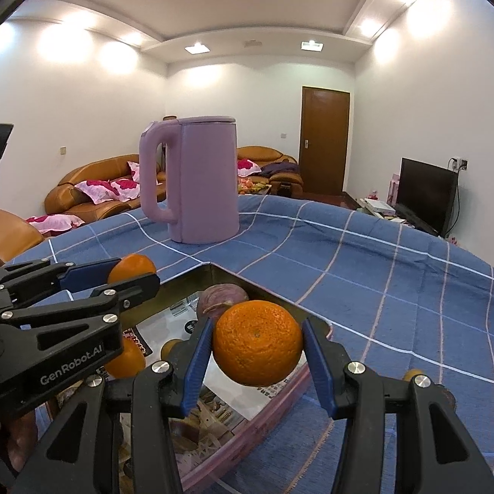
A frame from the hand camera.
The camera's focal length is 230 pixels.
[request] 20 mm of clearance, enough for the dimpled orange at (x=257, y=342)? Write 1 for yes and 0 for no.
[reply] 0
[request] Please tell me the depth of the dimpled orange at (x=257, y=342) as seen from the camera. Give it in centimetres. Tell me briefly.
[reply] Seen from the camera, the dimpled orange at (x=257, y=342) lies at a depth of 10.0 cm.
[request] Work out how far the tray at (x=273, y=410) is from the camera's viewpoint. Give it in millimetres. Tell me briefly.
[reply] The estimated depth of the tray at (x=273, y=410) from the camera is 110 mm.
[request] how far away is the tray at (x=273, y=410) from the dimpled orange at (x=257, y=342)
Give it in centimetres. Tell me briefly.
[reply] The distance of the dimpled orange at (x=257, y=342) from the tray at (x=273, y=410) is about 4.8 cm.
